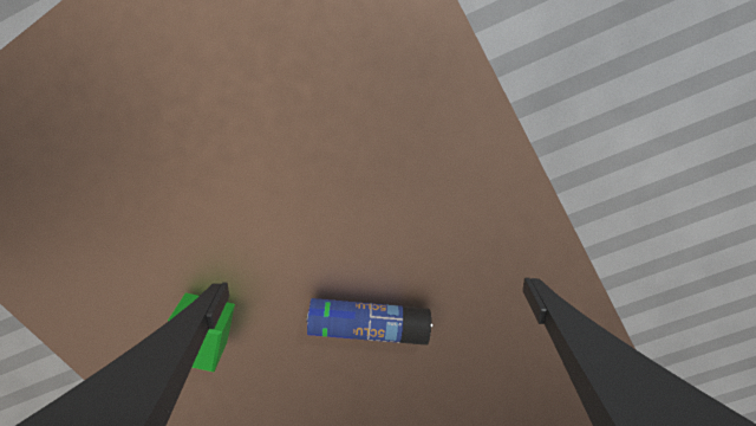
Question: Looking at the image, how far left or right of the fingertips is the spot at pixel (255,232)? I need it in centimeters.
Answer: 6.6 cm left.

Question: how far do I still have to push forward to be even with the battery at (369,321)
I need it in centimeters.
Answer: 10.9 cm.

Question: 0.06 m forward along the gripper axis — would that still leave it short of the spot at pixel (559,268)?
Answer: Yes.

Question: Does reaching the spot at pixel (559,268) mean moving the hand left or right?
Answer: Right.

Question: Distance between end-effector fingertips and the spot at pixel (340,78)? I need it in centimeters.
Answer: 13.6 cm.

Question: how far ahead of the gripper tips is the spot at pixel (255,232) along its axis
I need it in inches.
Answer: 5.1 in.

